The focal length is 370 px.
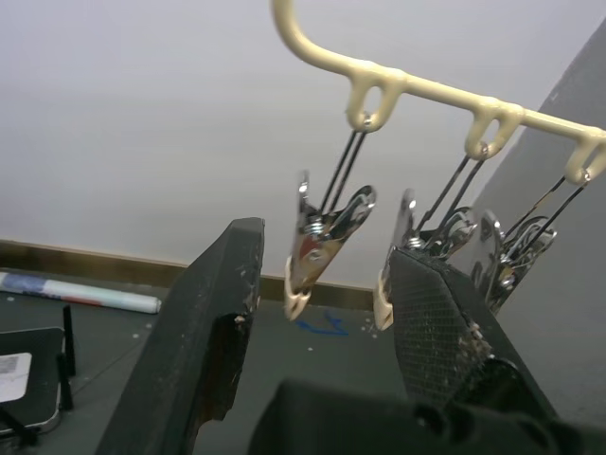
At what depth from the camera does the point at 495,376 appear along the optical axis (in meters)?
0.062

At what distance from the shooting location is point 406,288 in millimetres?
93

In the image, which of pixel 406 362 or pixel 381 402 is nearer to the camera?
pixel 381 402

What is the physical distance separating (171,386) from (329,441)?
2.3 centimetres

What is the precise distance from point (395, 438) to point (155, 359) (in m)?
0.035

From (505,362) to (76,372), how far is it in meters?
0.743

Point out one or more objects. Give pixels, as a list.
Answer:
- end clip (322, 242)

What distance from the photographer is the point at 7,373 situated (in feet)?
1.898

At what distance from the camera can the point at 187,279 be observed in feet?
0.237

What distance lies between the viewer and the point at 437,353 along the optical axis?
73 mm

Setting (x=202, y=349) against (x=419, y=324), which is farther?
(x=419, y=324)

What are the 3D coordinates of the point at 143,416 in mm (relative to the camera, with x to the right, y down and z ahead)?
(-20, 23, 45)

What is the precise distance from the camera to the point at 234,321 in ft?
0.212

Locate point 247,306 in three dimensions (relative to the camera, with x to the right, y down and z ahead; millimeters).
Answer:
(-10, 14, 66)

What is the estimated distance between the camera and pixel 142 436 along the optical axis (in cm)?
4.3

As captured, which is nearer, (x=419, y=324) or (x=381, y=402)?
(x=381, y=402)

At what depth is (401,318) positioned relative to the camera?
0.093 m

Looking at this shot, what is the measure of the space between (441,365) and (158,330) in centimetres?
5.2
